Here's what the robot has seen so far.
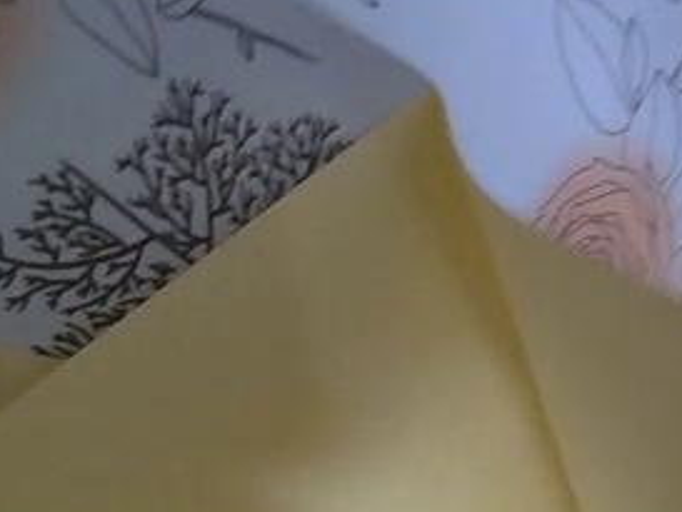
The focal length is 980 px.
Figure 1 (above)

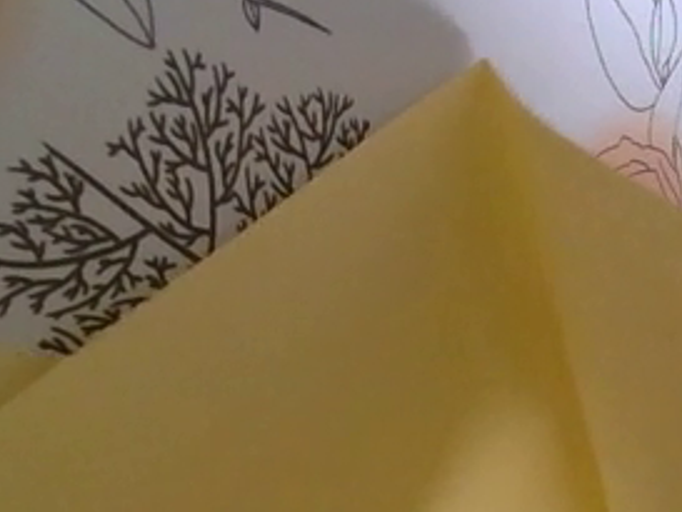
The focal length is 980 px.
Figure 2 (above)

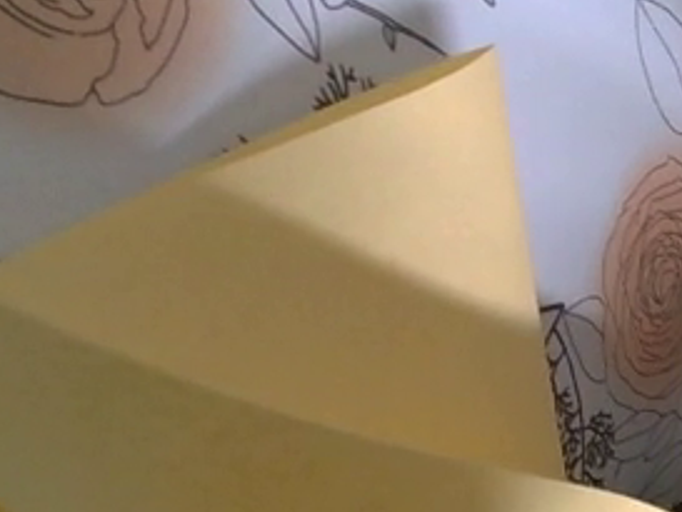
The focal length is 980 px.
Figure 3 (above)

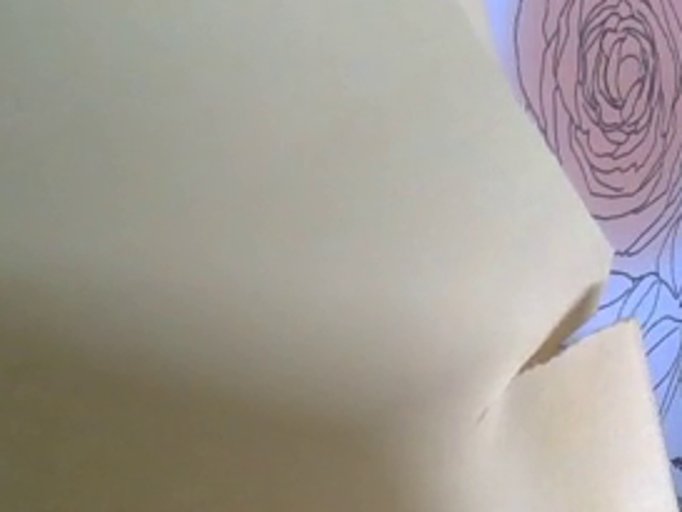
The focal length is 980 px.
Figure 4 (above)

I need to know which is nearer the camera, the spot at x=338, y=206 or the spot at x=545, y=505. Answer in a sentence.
From the camera's viewpoint, the closer of the spot at x=338, y=206 and the spot at x=545, y=505 is the spot at x=338, y=206.

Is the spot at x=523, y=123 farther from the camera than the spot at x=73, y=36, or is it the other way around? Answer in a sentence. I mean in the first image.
Of the two, the spot at x=523, y=123 and the spot at x=73, y=36, the farther is the spot at x=523, y=123.

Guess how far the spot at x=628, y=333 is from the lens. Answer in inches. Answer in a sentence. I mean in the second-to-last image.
The depth of the spot at x=628, y=333 is 5.7 inches.

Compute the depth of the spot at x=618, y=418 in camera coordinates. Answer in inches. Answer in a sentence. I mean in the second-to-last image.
From the look of it, the spot at x=618, y=418 is 5.7 inches from the camera.

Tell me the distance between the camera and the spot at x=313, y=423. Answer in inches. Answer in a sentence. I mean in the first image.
The distance from the camera to the spot at x=313, y=423 is 4.3 inches.

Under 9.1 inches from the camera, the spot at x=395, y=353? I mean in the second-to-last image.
Yes.

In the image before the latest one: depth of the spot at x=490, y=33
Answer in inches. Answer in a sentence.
From where the picture was taken, the spot at x=490, y=33 is about 4.7 inches away.

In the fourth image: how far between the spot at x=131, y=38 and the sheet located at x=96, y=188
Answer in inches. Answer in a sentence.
Between the spot at x=131, y=38 and the sheet located at x=96, y=188, the distance is 0.4 inches.

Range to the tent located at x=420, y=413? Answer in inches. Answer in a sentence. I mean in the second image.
The estimated depth of the tent located at x=420, y=413 from the camera is 4.4 inches.

